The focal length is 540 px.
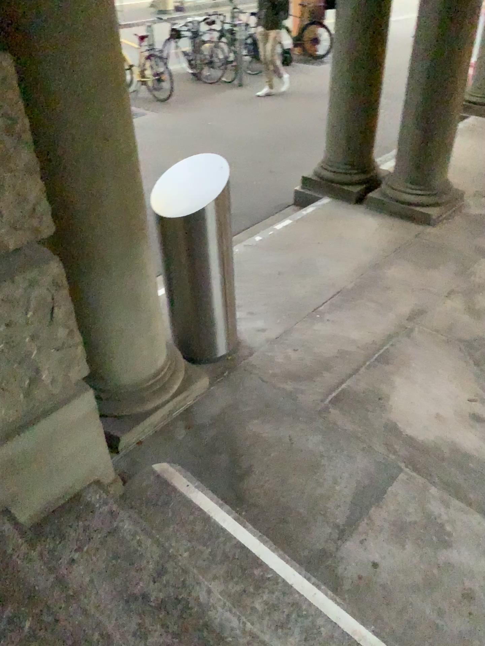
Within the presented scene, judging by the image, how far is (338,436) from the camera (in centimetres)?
252

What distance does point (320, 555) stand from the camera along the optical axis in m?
2.04

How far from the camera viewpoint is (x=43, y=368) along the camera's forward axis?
159cm

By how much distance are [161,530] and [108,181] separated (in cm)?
127

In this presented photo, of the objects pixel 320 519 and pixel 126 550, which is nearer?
pixel 126 550

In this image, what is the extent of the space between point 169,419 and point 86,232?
1.04 metres

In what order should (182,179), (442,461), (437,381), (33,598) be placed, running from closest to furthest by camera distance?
1. (33,598)
2. (442,461)
3. (182,179)
4. (437,381)

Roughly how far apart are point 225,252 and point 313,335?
0.81m

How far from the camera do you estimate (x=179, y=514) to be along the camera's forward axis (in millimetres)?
2021

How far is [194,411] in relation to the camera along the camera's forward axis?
2.67 meters

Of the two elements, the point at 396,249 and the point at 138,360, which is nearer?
the point at 138,360

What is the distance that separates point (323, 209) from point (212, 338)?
2.14 meters

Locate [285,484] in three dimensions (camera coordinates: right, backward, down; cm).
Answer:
(19, -231, 73)

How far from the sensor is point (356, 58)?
412cm

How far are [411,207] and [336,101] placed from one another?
1076 millimetres

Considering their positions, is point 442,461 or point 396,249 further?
point 396,249

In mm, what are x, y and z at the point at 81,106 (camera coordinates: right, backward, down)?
(-525, -1748, -687)

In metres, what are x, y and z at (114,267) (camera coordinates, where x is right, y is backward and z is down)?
(-0.51, -2.14, -0.19)

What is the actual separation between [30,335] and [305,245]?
2800 millimetres

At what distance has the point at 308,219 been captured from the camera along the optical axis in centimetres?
437

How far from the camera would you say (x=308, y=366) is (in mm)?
2914

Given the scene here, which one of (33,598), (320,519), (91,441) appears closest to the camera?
(33,598)

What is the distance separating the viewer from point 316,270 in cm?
373
